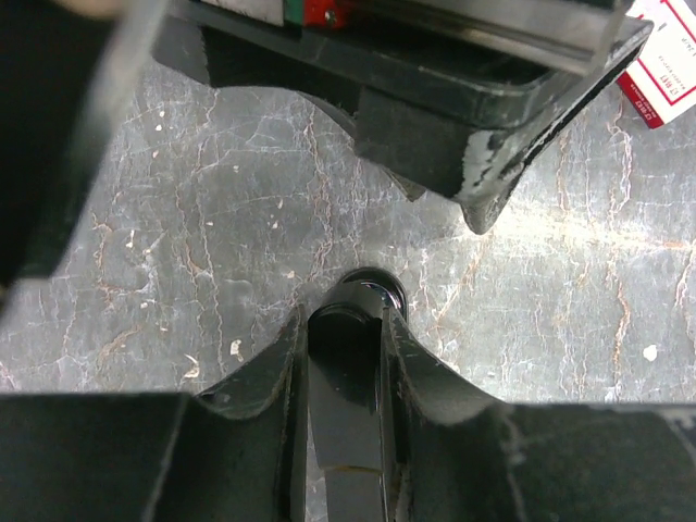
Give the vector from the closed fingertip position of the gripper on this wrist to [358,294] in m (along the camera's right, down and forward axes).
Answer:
(0.004, -0.008, 0.000)

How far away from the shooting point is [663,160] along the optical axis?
20.5 centimetres

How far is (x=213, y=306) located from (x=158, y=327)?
31mm

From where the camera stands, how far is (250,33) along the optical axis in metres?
0.065

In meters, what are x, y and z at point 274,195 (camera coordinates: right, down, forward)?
(-0.040, -0.033, 0.212)

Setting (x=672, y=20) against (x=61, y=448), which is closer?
(x=61, y=448)

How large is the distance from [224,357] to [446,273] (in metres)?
0.118

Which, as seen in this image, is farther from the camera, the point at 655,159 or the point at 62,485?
the point at 655,159

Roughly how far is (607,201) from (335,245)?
0.134 meters

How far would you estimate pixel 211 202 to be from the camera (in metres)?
0.213

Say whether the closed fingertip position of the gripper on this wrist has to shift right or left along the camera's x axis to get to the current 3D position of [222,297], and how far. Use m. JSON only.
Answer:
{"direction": "left", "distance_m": 0.064}

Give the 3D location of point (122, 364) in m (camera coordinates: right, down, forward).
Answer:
(-0.118, 0.052, 0.215)

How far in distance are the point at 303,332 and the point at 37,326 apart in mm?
179

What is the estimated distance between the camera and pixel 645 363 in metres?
0.205

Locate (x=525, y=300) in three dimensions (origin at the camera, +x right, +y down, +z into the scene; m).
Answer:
(0.084, 0.019, 0.208)

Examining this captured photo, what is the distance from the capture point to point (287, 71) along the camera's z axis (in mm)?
88

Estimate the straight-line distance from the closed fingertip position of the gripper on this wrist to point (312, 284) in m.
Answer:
0.066

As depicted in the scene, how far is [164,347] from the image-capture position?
21.4 centimetres

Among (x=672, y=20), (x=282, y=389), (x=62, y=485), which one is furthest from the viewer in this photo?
(x=672, y=20)

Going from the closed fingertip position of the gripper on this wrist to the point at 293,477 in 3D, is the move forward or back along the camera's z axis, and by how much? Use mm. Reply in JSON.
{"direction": "back", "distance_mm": 63}

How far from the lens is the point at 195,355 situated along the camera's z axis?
0.214m

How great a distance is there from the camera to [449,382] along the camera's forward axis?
82 mm

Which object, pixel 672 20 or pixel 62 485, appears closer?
pixel 62 485

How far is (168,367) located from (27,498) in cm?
20.1

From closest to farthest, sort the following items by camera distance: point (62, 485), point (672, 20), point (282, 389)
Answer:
point (62, 485) < point (282, 389) < point (672, 20)

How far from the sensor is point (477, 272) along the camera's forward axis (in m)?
0.209

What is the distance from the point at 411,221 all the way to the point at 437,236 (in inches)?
0.58
